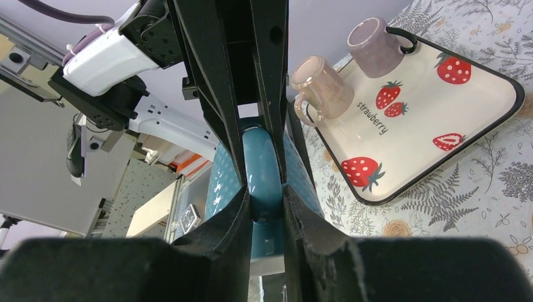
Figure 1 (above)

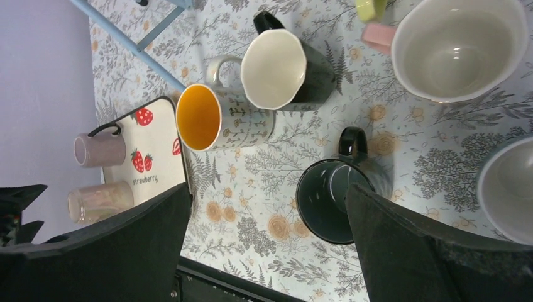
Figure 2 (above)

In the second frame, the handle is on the right.
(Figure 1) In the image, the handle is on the right.
